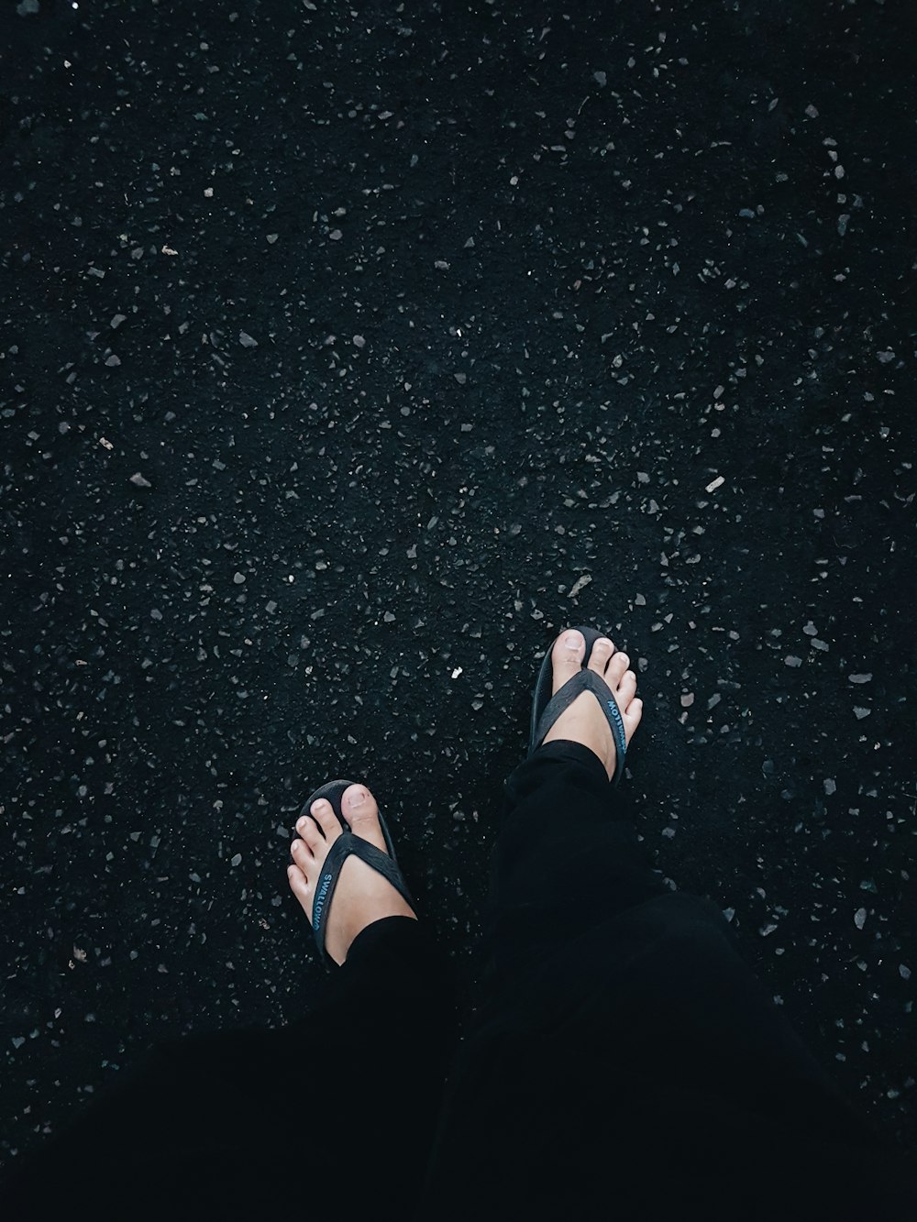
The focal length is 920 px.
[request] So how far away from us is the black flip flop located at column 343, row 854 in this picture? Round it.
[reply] about 80 centimeters
